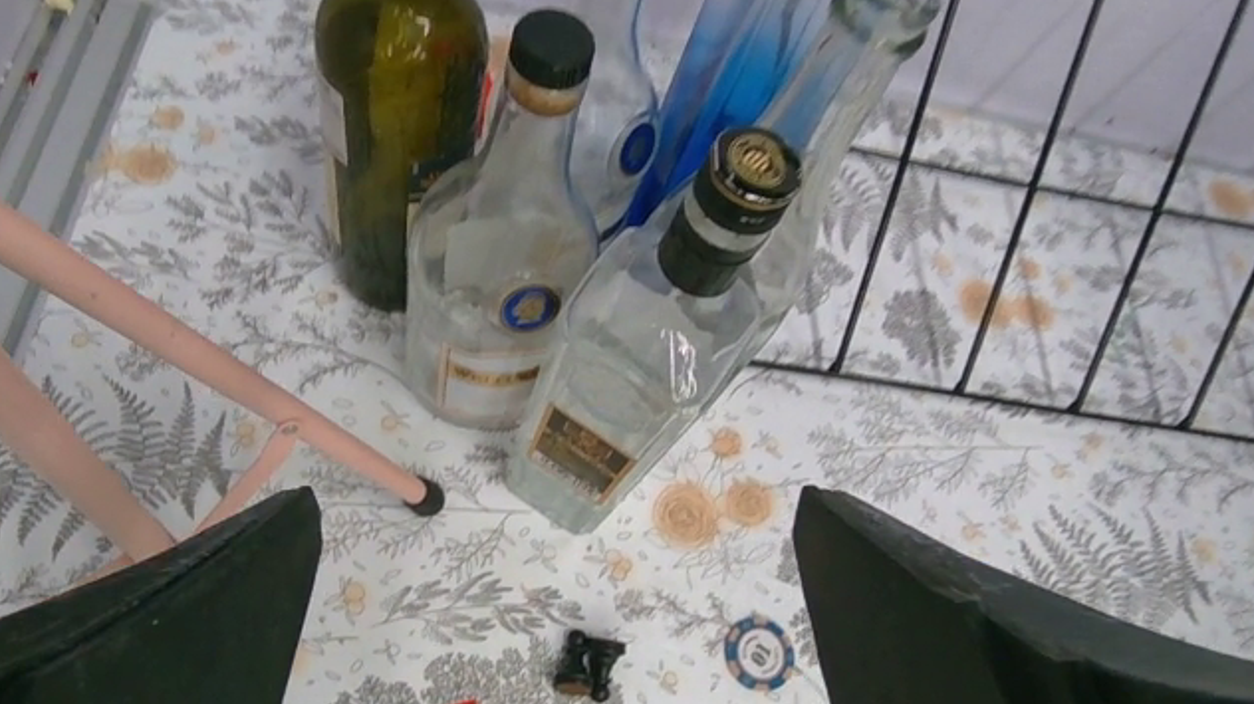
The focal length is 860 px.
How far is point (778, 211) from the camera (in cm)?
24.9
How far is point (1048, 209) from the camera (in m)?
0.664
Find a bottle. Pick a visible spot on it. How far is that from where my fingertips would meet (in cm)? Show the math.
Where the fingertips would meet: at (557, 507), depth ~ 14.9 cm
Bottle: at (399, 24), depth ~ 33.7 cm
Forward = object depth - fingertip depth = 33.7 - 14.9 = 18.8 cm
Right of the fingertips ~ -6.5 cm
Down from the fingertips ~ -16.8 cm
Straight-line distance = sqrt(forward**2 + right**2 + down**2) = sqrt(18.8**2 + (-6.5)**2 + (-16.8)**2) = 26.0 cm
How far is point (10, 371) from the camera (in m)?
0.258
